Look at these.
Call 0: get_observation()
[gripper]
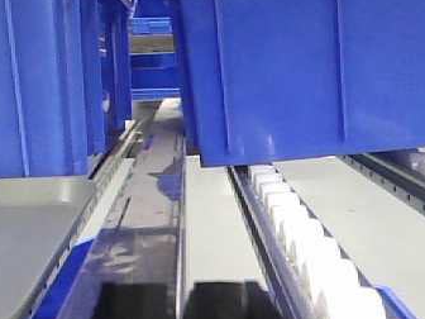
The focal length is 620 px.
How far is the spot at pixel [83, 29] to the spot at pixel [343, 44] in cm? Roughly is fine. 22
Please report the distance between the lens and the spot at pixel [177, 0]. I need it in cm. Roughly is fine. 54
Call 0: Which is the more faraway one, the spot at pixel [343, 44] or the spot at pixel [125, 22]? spot at pixel [125, 22]
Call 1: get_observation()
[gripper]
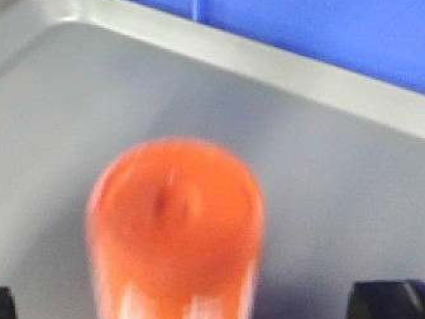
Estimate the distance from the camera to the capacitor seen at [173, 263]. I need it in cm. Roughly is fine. 16
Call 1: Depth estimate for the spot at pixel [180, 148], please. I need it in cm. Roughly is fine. 18
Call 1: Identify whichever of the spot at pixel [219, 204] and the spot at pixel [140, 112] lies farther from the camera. spot at pixel [140, 112]
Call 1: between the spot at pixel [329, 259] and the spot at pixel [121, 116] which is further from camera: spot at pixel [121, 116]
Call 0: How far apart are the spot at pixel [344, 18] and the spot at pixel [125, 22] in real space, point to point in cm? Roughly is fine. 38
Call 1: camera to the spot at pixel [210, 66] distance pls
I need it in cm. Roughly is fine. 32
